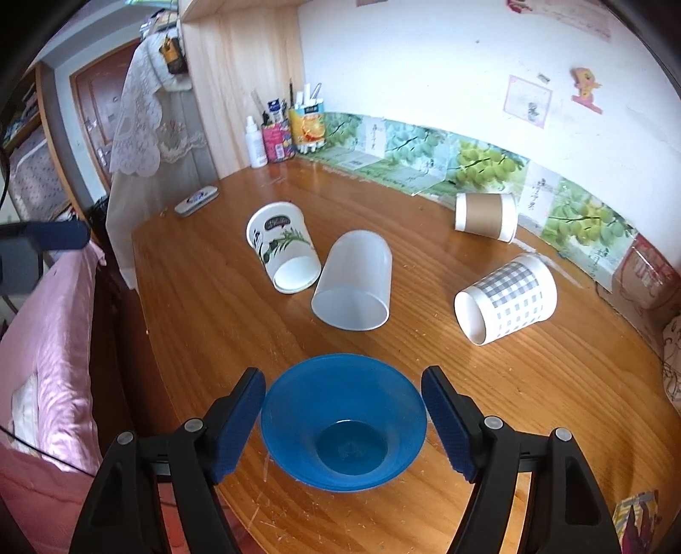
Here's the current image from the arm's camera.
<question>How far into the scene is the surface at (451, 302), counting from the camera in mm? Tell me briefly.</question>
<answer>Its depth is about 254 millimetres.</answer>
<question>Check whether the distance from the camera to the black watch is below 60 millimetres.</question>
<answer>No black watch in view, so I can't say.</answer>
<question>How far does the blue cup lie from the point of view of this shot in mm? Tell me briefly.</question>
<answer>Depth: 116 millimetres.</answer>
